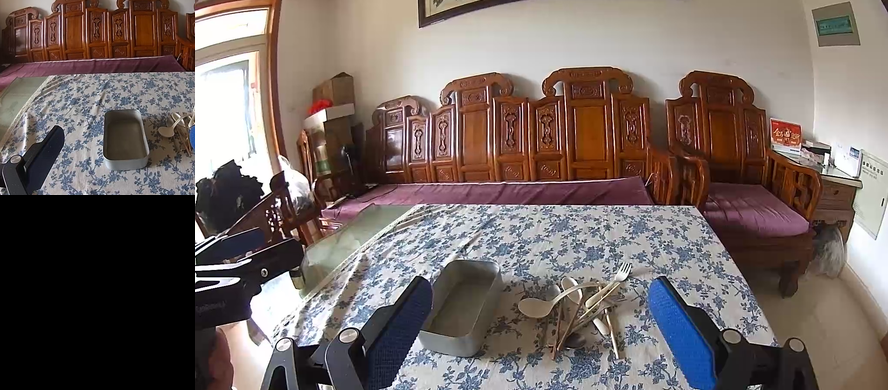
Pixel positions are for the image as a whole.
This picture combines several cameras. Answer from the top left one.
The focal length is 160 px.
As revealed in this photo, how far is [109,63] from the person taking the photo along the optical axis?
4.492 feet

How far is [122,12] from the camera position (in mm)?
1354

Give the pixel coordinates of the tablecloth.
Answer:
(117, 193)

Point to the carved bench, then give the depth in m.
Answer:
[102, 31], 1.452 m

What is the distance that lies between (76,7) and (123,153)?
4.850 ft

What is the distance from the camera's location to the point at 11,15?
155.4 cm

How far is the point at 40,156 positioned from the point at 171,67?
1285mm

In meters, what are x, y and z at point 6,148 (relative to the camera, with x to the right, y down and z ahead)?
(-0.353, 0.196, 0.498)

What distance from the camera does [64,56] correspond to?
161.1 cm

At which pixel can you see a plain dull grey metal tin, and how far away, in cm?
(125,141), 48.6 cm

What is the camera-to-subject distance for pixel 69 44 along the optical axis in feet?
5.115

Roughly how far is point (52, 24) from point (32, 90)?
100.3 centimetres

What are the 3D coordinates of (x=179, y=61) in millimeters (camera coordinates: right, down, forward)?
(745, -325, 1243)

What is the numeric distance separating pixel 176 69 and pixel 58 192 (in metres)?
1.183

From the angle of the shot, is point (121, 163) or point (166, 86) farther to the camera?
point (166, 86)

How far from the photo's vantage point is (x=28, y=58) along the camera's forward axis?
1.700 m

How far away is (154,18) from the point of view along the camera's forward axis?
4.267 ft

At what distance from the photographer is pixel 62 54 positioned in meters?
1.607

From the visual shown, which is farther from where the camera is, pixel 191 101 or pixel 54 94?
pixel 54 94

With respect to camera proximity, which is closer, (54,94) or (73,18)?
(54,94)
